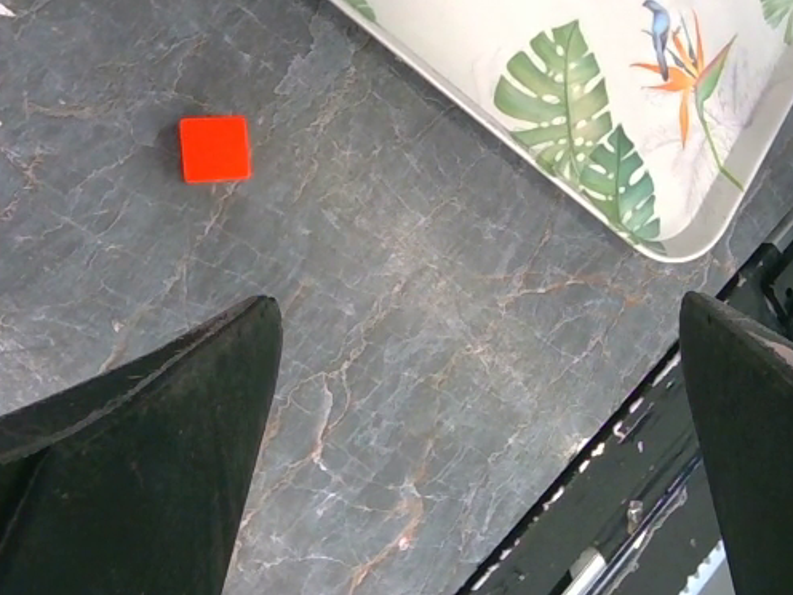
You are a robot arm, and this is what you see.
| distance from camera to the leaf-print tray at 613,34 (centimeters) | 37.1 |
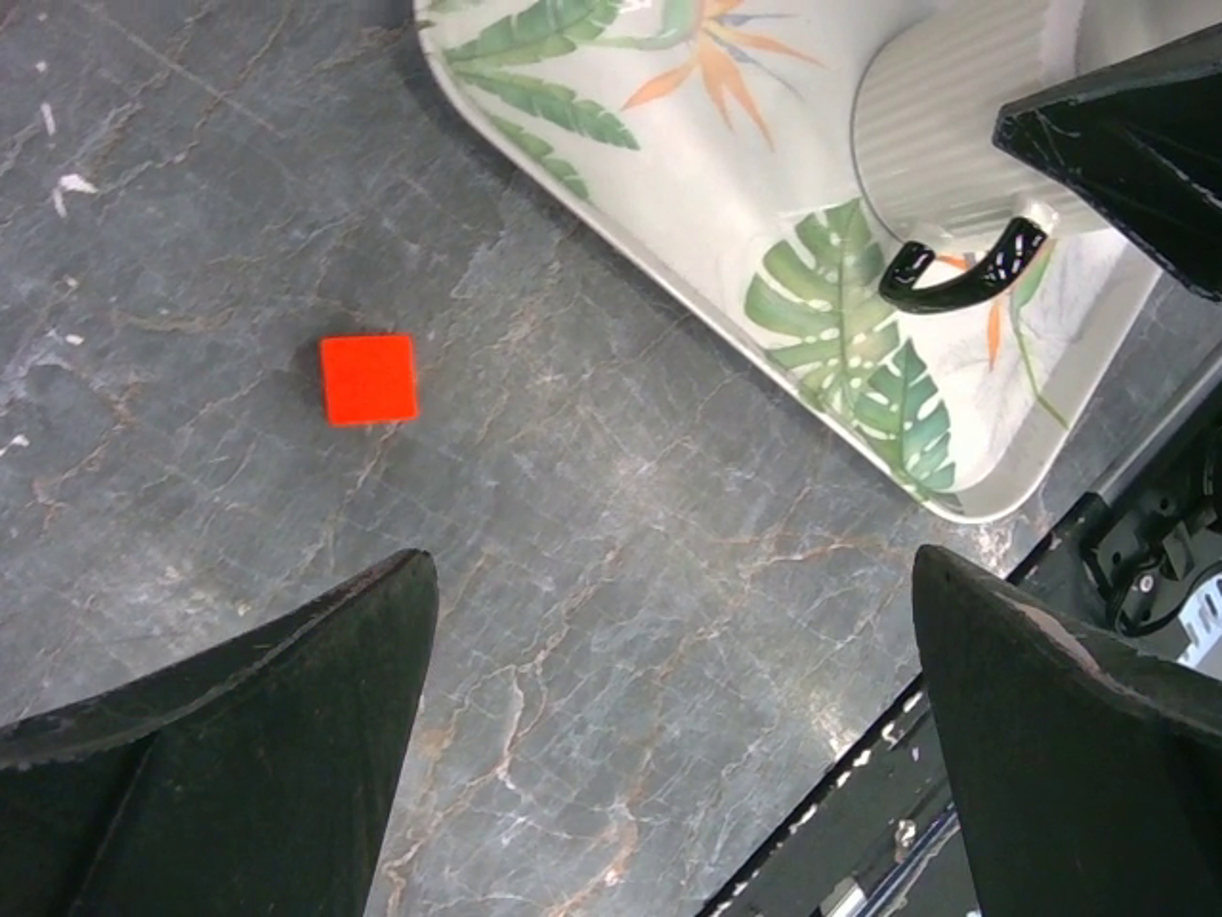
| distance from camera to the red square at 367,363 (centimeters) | 23.6 |
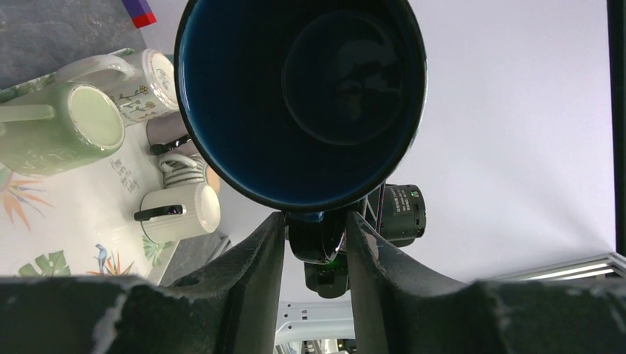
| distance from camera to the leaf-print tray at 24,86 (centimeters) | 34.7 |
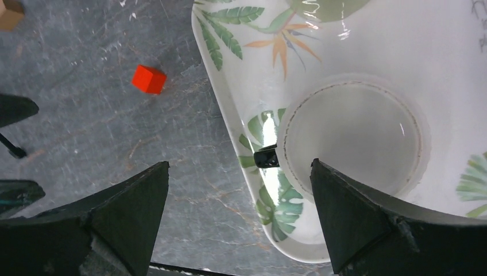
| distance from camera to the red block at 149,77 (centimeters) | 28.4 |
